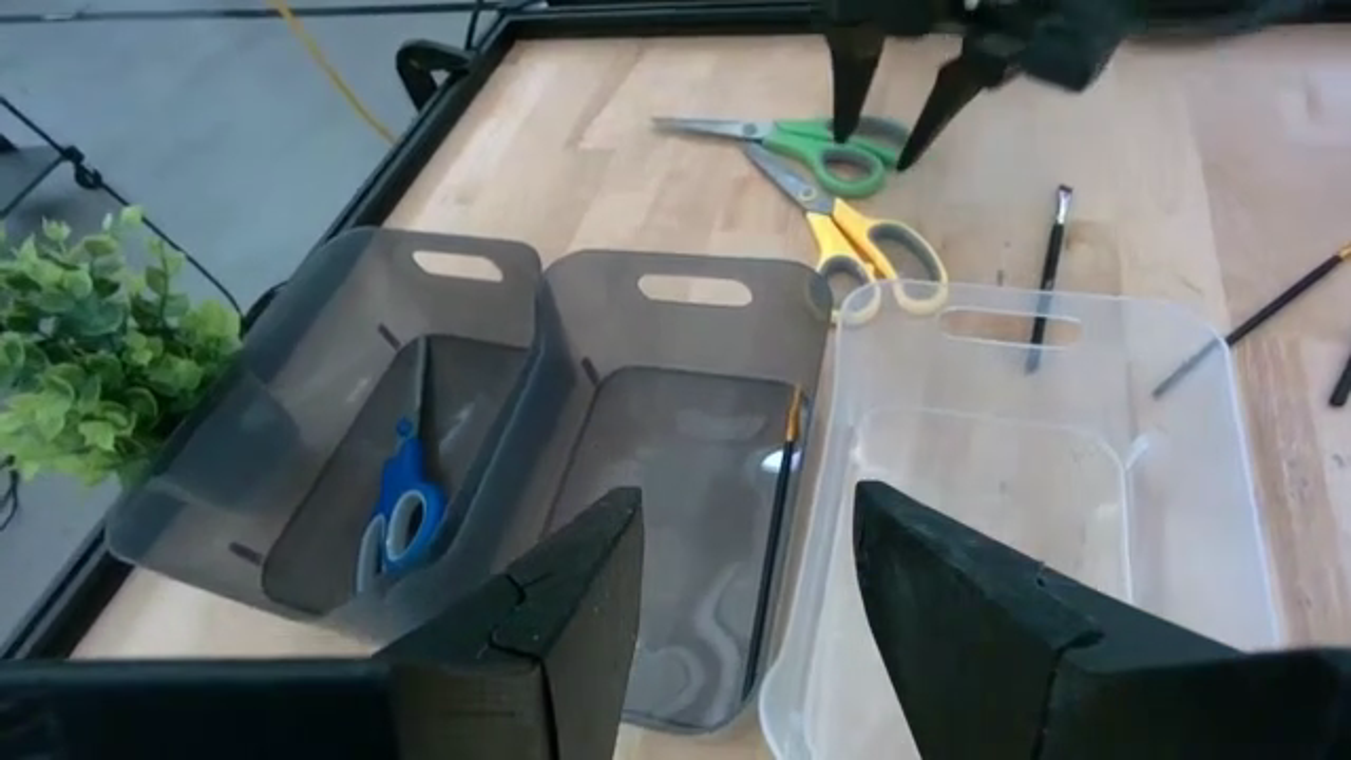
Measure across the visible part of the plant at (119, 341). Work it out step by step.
Physical size ≈ 11.8 cm
Opposite edges: (119, 214), (119, 473)
Size in the image = 473 - 214 = 259 px
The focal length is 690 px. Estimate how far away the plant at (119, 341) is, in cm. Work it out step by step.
Distance = focal length * physical size / size in the image = 690 * 11.8 / 259 = 31.4 cm
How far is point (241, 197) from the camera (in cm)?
218.6
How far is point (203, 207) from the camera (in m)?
2.195
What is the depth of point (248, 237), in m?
2.058
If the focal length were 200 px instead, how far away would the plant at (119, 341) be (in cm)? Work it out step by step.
Distance = focal length * physical size / size in the image = 200 * 11.8 / 259 = 9.1 cm
